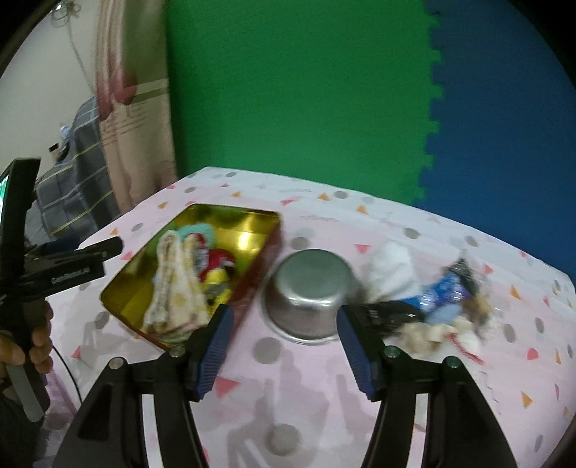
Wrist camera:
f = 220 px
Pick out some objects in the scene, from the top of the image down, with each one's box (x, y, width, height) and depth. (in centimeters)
- gold box: [100, 204, 183, 146], 35.5 cm
- teal cloth: [177, 223, 38, 26], 34.3 cm
- beige cloth: [142, 230, 68, 114], 20.6 cm
- white cloth: [366, 241, 56, 62], 22.1 cm
- upside-down metal bowl: [263, 249, 96, 95], 21.8 cm
- blue snack wrapper: [402, 271, 69, 44], 19.1 cm
- beige cloth: [399, 316, 83, 44], 16.3 cm

